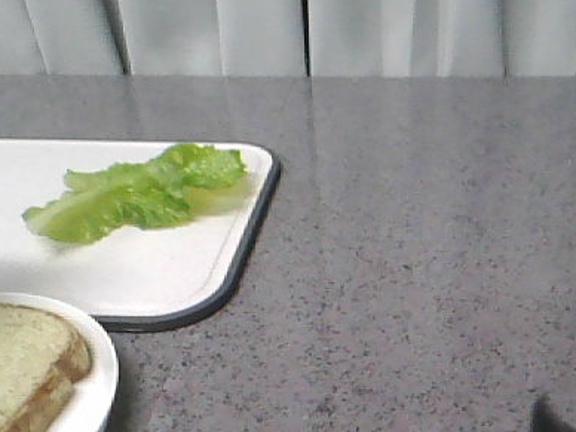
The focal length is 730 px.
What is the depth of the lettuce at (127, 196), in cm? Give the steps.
Actual span ~ 15.0 cm
Endpoints: (27, 222), (246, 167)
Span in the image = sqrt((246 - 27)**2 + (222 - 167)**2) = 226 px
Distance from the camera = focal length * actual span / span in the image = 730 * 15.0 / 226 = 48.5 cm
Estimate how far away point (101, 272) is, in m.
0.457
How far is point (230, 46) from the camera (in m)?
0.759
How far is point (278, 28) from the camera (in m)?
0.744
